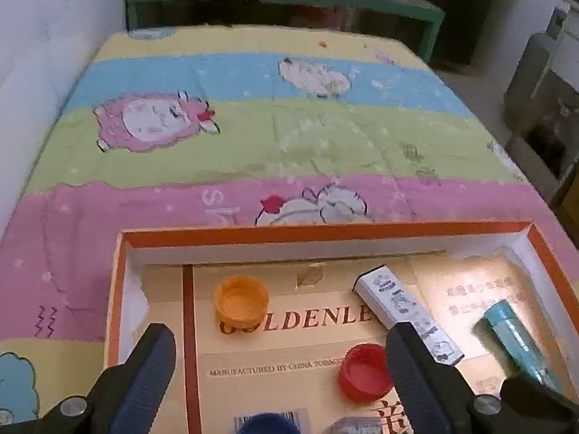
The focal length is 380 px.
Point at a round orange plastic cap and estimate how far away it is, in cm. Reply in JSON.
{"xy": [241, 298], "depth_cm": 21.3}
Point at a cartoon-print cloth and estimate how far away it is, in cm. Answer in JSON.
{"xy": [188, 126], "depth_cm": 33.0}
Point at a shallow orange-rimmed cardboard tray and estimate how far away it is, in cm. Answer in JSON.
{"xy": [458, 267], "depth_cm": 25.4}
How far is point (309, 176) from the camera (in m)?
0.302
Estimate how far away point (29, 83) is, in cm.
27.3
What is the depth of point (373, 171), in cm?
31.9
